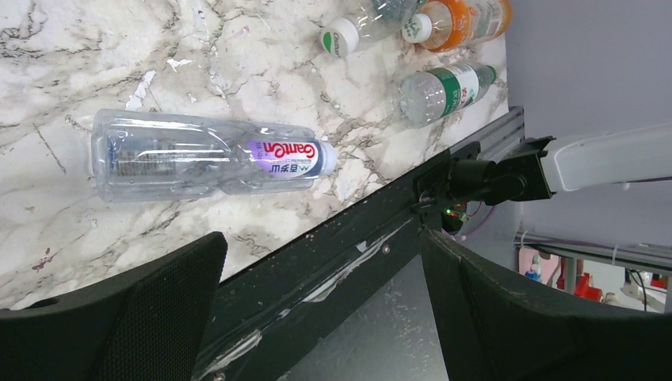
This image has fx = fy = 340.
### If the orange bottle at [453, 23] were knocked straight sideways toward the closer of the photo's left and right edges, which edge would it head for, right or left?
right

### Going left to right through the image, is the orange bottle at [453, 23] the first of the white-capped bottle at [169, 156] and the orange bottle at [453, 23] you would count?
no

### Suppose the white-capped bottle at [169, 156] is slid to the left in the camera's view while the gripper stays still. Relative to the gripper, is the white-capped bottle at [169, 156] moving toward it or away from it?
away from it

